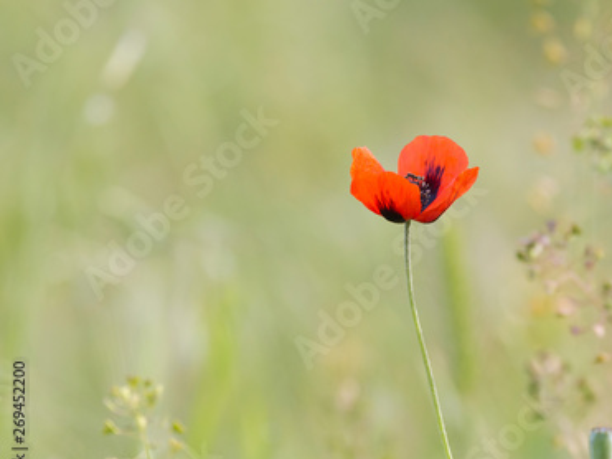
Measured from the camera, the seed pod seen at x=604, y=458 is 46 cm away.
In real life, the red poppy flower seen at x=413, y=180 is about 4 cm long.
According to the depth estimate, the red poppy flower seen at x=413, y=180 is 52 cm from the camera.
